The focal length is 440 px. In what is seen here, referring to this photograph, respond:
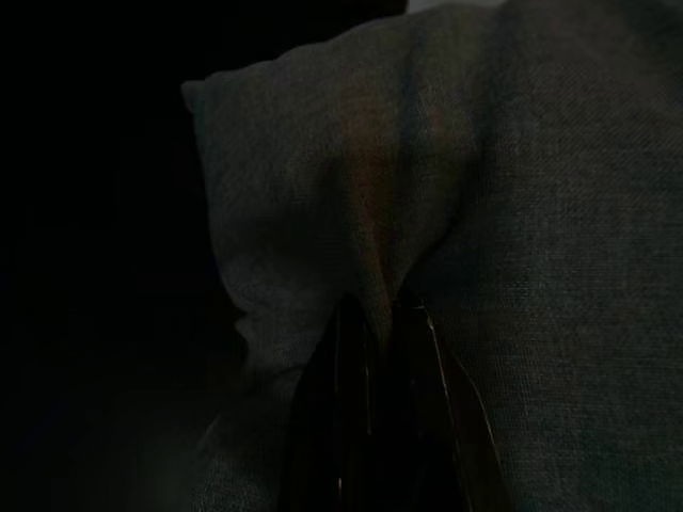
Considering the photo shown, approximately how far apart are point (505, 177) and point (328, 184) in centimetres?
3.9

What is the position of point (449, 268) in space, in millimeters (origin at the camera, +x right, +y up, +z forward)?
(24, -3, 99)

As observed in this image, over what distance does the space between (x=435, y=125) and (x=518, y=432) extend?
6.7 centimetres

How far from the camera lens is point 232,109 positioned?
121 millimetres

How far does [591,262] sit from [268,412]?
0.260 ft

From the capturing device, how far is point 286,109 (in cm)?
11.2

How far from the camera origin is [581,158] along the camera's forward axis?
93 millimetres

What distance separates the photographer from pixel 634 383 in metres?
0.08

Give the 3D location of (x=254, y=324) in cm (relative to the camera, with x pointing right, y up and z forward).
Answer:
(-2.5, -1.9, 12.1)

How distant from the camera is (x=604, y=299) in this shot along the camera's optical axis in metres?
0.09

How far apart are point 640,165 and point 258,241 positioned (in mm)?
90

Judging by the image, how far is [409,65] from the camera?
4.27 inches

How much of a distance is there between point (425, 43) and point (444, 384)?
3.26 inches

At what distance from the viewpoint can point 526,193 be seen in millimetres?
91

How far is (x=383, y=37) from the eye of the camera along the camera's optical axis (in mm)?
114

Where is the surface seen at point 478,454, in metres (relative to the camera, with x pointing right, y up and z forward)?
(0.020, -0.029, 0.064)

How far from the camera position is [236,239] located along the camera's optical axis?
0.12 m

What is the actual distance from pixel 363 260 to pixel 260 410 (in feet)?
0.15
